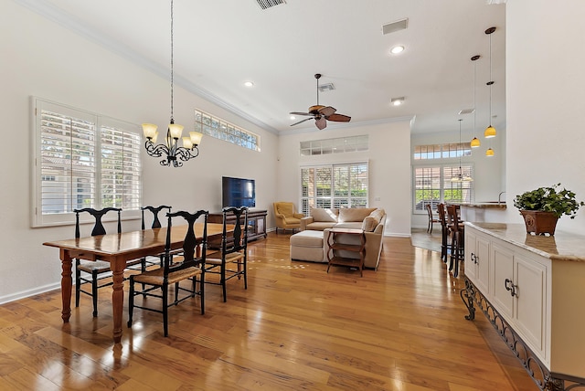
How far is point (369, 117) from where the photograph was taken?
7.11 m

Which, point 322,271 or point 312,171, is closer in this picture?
point 322,271

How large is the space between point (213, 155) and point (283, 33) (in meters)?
3.10

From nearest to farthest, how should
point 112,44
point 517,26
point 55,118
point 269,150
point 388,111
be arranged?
point 517,26 < point 55,118 < point 112,44 < point 388,111 < point 269,150

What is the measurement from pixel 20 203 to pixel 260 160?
5426mm

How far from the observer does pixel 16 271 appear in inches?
108

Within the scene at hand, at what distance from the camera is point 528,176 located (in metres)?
2.24

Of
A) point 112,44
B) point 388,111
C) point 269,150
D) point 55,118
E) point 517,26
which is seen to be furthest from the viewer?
point 269,150

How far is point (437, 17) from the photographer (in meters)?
3.09

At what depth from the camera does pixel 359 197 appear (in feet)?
24.9

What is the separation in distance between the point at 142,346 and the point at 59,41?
3.85m

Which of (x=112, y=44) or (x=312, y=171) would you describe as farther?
(x=312, y=171)

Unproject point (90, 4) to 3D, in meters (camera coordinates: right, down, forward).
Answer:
(-2.43, -2.31, 2.88)

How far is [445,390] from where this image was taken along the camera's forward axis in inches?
58.5

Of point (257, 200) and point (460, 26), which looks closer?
point (460, 26)

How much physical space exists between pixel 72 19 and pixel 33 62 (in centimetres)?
78

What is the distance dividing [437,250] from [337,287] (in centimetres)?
327

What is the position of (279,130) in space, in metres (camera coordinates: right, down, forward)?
(-0.47, -2.31, 8.44)

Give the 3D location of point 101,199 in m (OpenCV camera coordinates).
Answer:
(-2.77, 0.06, 3.45)

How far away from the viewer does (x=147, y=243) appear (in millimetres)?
2289

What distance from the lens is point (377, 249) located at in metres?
3.85

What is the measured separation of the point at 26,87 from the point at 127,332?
3.07 metres

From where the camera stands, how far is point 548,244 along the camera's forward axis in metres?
1.30
